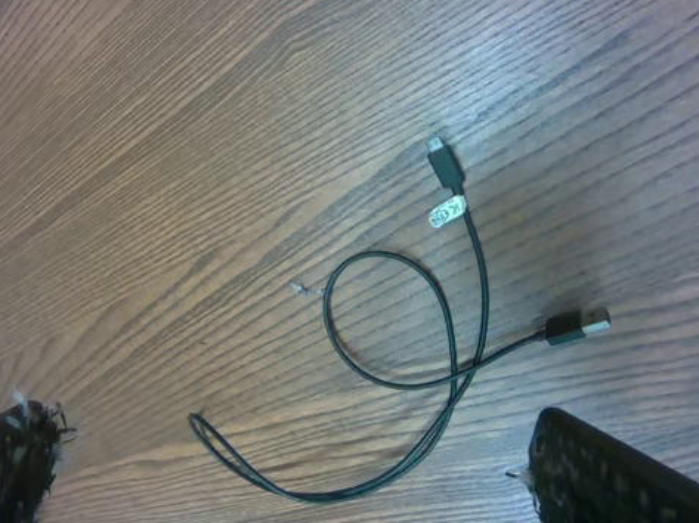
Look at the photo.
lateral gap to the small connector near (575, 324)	Right by 0.142 m.
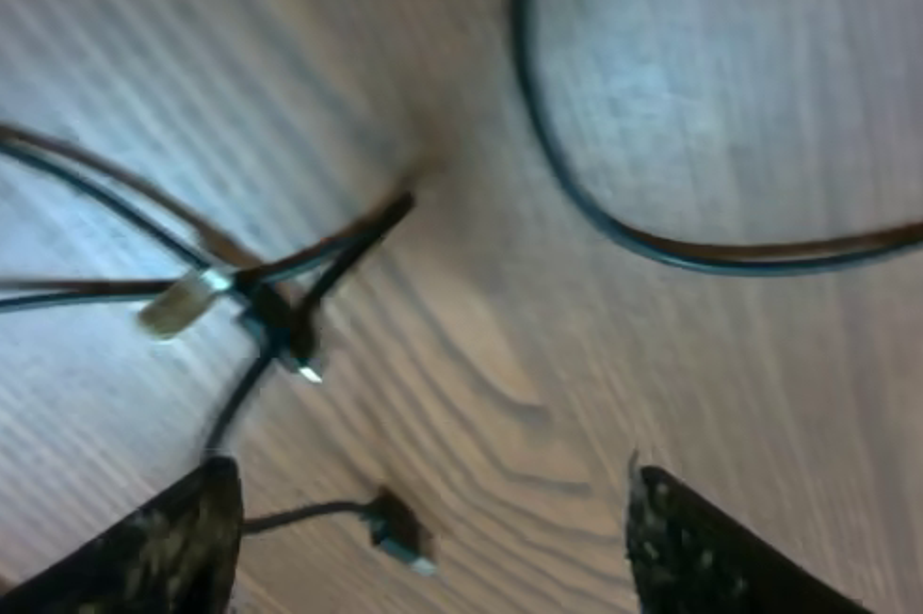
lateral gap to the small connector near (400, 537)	Left by 0.014 m.
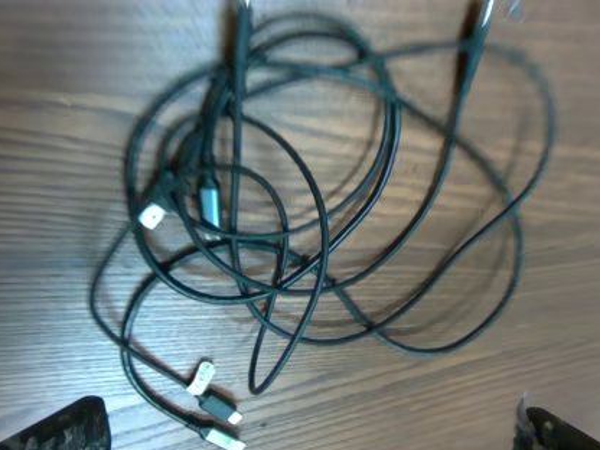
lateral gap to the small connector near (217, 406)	Left by 0.062 m.
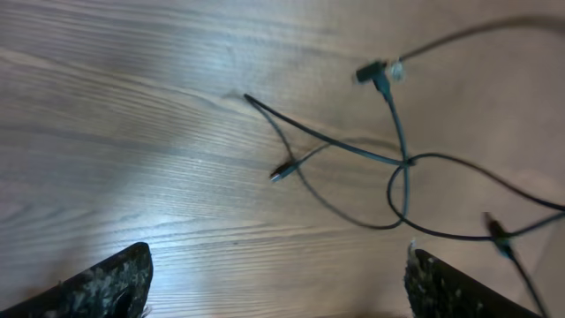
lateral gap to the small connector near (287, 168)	Right by 0.005 m.
